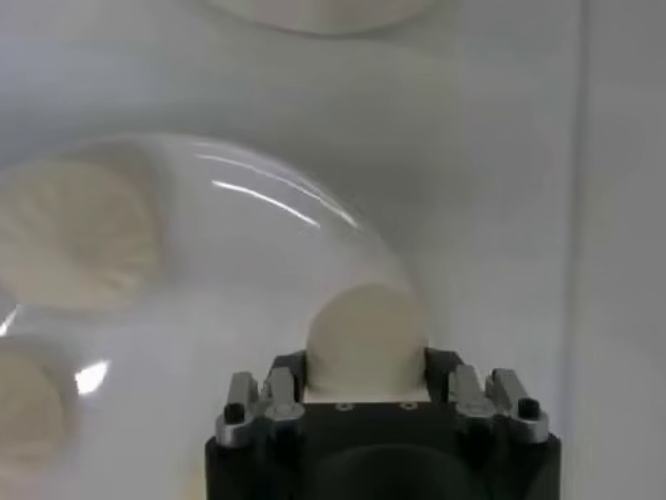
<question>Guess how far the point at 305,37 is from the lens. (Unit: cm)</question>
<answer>29.0 centimeters</answer>
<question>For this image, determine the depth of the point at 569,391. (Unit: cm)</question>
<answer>33.1 centimeters</answer>
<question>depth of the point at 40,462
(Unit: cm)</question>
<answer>24.7 centimeters</answer>
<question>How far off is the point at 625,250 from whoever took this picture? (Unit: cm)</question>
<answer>34.4 centimeters</answer>
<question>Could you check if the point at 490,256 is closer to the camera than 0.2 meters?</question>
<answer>No</answer>
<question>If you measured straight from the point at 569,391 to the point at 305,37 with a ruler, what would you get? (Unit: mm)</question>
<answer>316 millimeters</answer>
